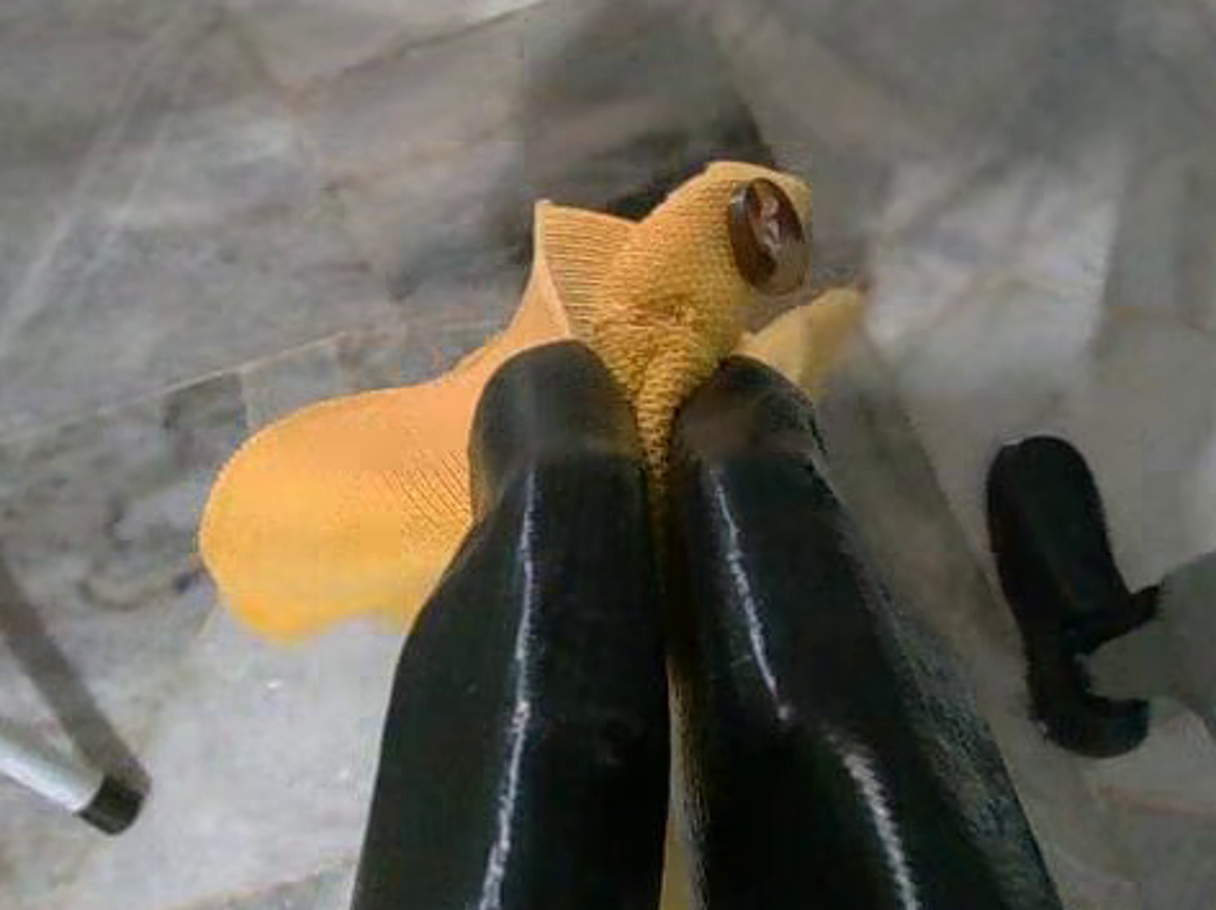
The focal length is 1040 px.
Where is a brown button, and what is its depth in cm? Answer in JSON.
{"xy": [762, 219], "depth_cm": 9.4}
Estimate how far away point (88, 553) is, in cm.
64.6
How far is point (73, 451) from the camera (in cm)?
65.1
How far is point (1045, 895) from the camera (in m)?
0.06
